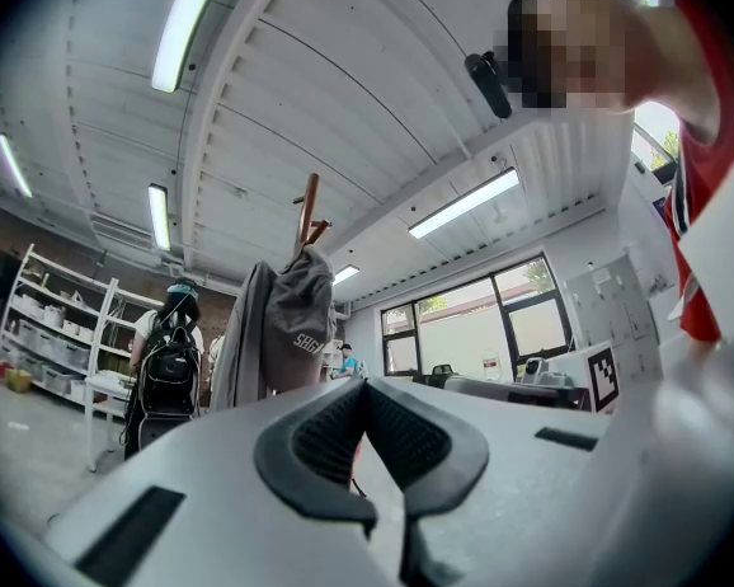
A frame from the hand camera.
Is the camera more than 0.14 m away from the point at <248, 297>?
yep

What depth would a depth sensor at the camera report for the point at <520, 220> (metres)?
About 2.32 m from the camera.

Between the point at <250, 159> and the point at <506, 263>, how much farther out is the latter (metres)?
About 1.46 m.

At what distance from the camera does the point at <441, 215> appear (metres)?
Somewhere near 1.80 m.

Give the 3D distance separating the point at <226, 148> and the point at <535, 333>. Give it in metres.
About 4.68 m apart.

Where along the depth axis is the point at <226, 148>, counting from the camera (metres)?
1.26 m from the camera.

